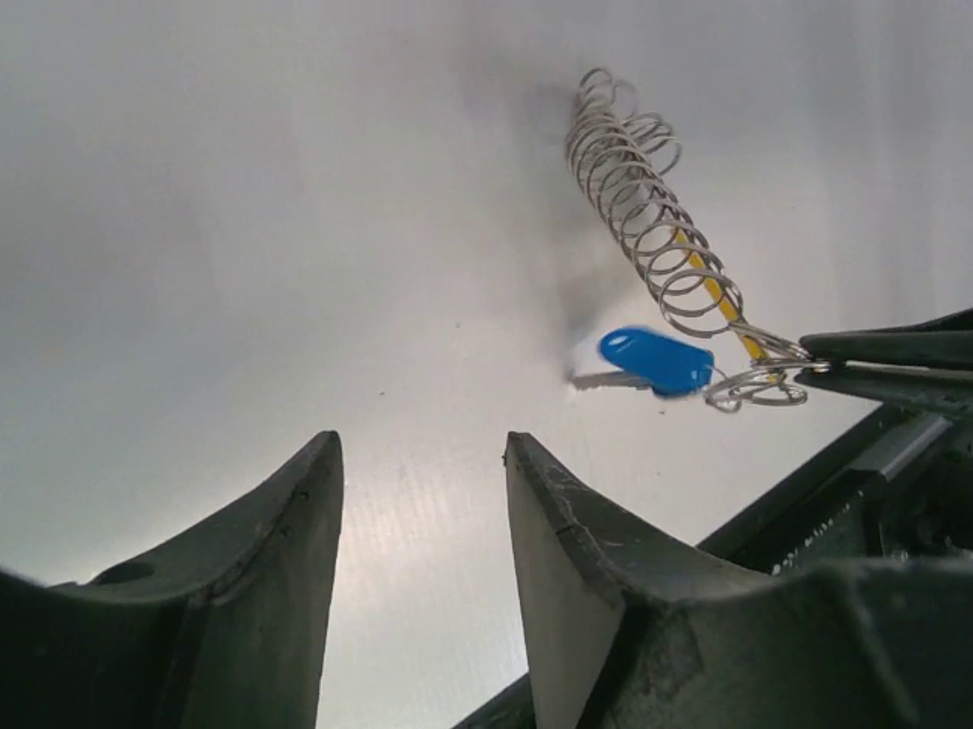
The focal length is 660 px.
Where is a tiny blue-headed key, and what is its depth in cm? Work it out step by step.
Position in the image: (666, 363)
Opposite edges: (646, 384), (664, 336)
Span in pixels = √((664 − 646)² + (384 − 336)²) = 51 px
Real span ≈ 2.0 cm
Depth = focal length × real span ÷ span in pixels = 660 × 2.0 ÷ 51 = 25.9 cm
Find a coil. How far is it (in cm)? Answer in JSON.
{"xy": [622, 143], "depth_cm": 26.7}
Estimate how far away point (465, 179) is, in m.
0.229
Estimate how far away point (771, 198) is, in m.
0.339
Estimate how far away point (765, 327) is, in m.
0.337
